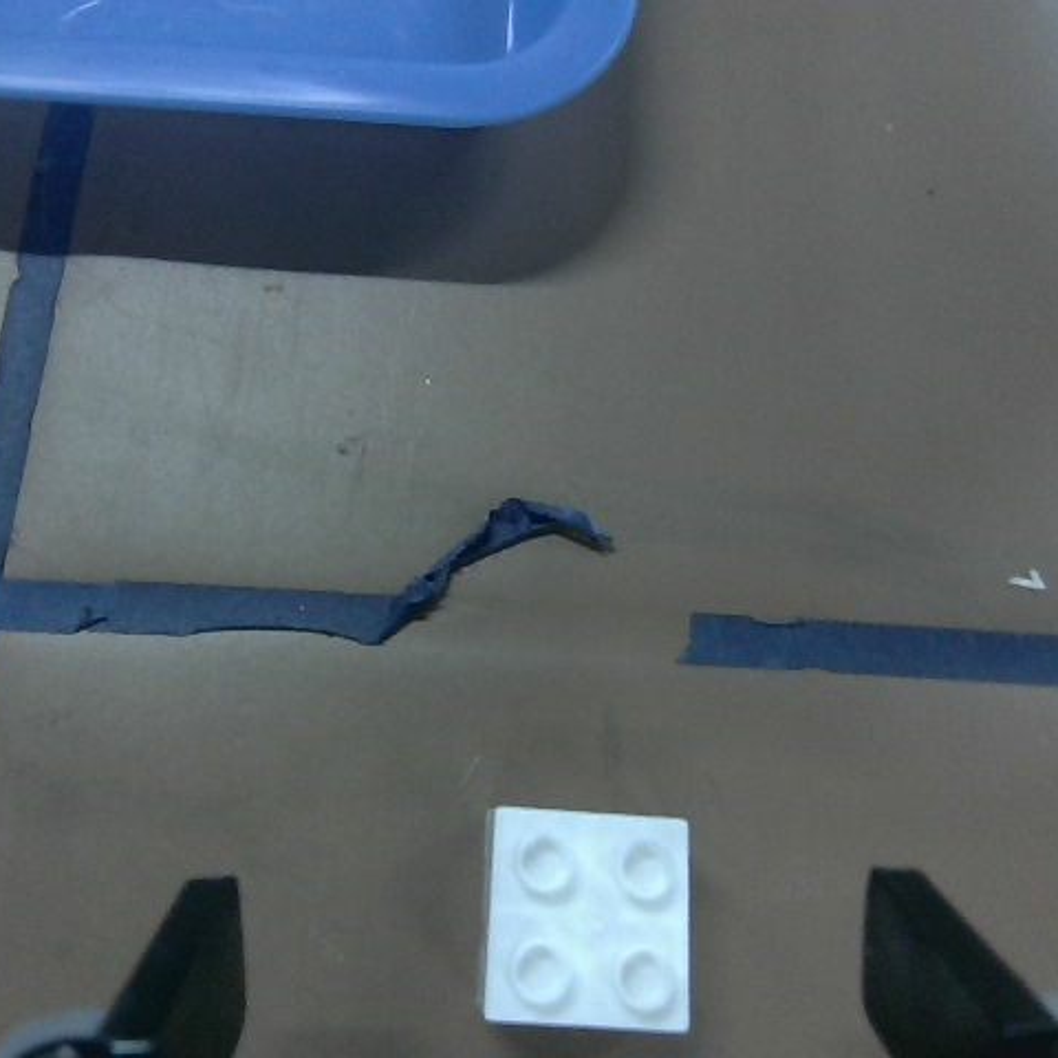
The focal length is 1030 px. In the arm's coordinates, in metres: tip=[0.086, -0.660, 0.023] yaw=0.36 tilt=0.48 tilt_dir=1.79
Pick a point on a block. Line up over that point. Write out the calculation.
Block: at (587, 887)
Where the gripper would land: (544, 898)
Error right in the image ≈ 0.007 m
Error up in the image ≈ 0.002 m
Image right, in the arm's axes = (cos(yaw), sin(yaw)) = (cos(0.36), sin(0.36)) = (0.936, 0.352)
Image up, in the arm's axes = (-sin(yaw), cos(yaw)) = (-0.352, 0.936)
Move = error right * image right + error up * image up = 0.007 * (0.936, 0.352) + 0.002 * (-0.352, 0.936) = (0.006, 0.004) m
New position = tip + move = (0.086, -0.660) + (0.006, 0.004) = (0.092, -0.656) m
Length of the move = sqrt(0.006^2 + 0.004^2) = 0.007 m
Lined up to begin with (within 0.02 m)? 0.007 < 0.02, so yes
